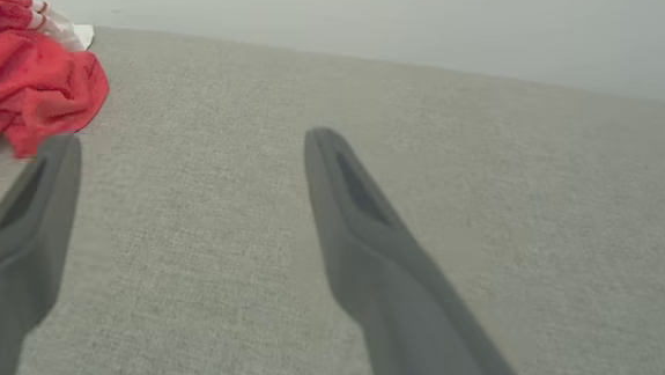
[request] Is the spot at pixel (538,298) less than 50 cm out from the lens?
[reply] yes
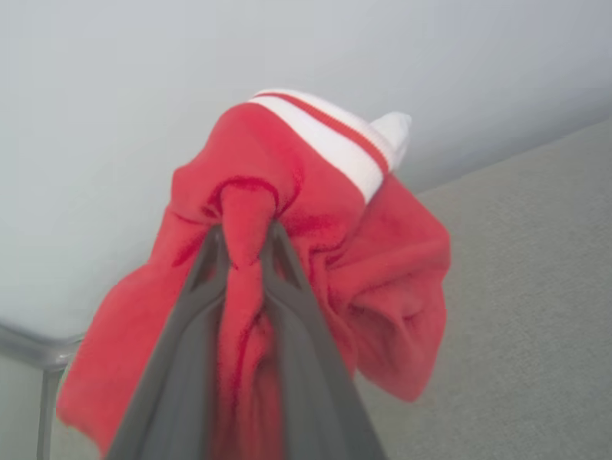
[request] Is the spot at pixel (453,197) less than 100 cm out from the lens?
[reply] yes
